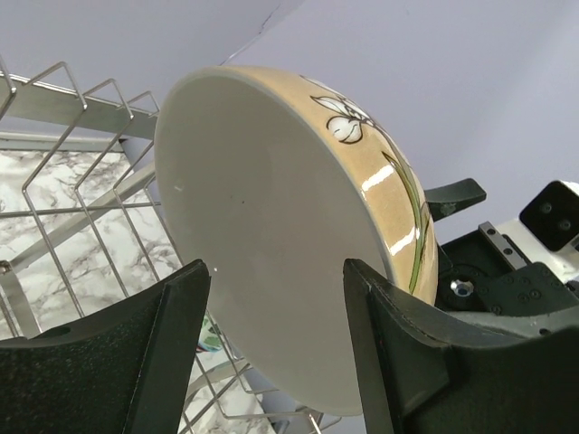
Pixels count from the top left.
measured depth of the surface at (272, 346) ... 23 centimeters.
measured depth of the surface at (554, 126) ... 55 centimeters.
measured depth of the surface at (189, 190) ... 22 centimeters.
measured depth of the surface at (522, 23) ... 54 centimeters.
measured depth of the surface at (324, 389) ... 19 centimeters.
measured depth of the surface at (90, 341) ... 7 centimeters.
